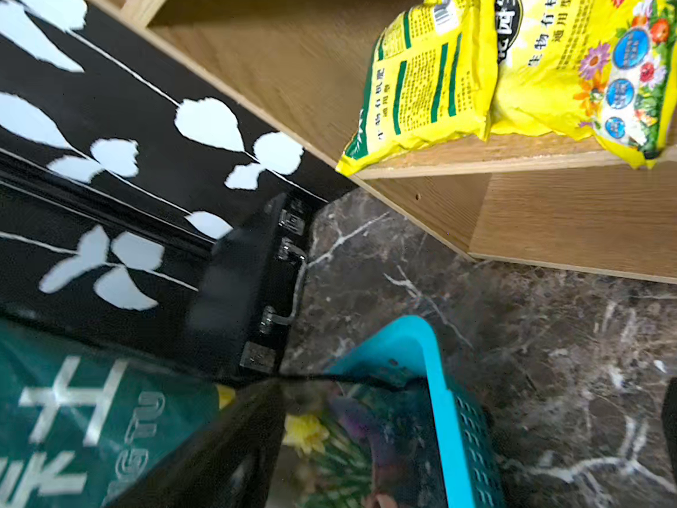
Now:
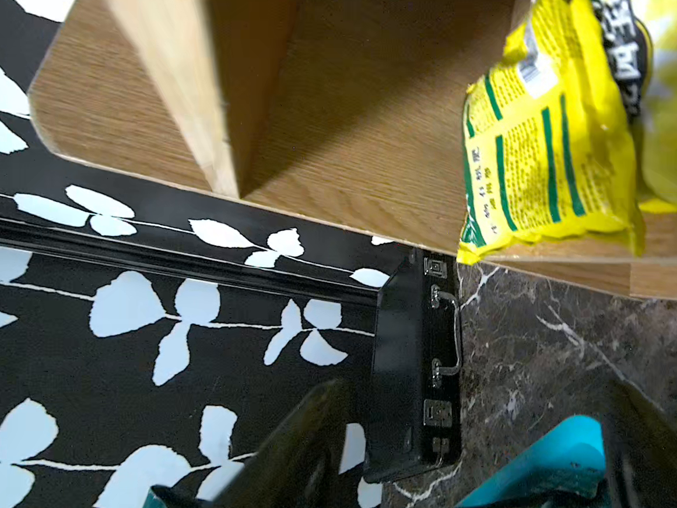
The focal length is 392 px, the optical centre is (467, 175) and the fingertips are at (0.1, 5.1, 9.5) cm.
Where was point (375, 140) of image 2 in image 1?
[291, 38]
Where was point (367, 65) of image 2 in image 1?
out of view
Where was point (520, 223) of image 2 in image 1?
[405, 126]
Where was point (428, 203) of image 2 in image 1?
[322, 111]
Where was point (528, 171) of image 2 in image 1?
[421, 88]
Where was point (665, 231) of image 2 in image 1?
[502, 144]
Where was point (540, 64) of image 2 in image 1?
[450, 9]
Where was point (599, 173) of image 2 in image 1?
[472, 86]
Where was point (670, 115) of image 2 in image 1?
[522, 58]
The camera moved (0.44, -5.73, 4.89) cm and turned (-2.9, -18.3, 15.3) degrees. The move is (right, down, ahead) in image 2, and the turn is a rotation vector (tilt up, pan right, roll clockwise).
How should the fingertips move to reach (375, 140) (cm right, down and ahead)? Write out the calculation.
Same point in image 1: (291, 38)
Lens distortion: small, but non-square pixels can throw off triangulation
Depth by eye: about 23.6 cm
Right of the camera = (x - centre x) * depth / focal length = (375 - 467) * 23.6 / 392 = -5.5 cm
Down from the camera = (y - centre y) * depth / focal length = (140 - 175) * 23.6 / 392 = -2.1 cm
From the fingertips = (right, down, depth) - fingertips = (-5.5, -2.1, 23.6) - (0.1, 5.1, 9.5) = (-5.6, -7.2, 14.1) cm
Between the fingers? no
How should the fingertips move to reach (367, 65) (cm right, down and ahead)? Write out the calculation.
Same point in image 1: out of view, so can't triangulate
Depth by eye: about 24.0 cm
Right of the camera: about -6.2 cm
Down from the camera: about -6.3 cm
From the fingertips = (right, down, depth) - fingertips = (-6.2, -6.3, 24.0) - (0.1, 5.1, 9.5) = (-6.3, -11.4, 14.5) cm
Between the fingers? no
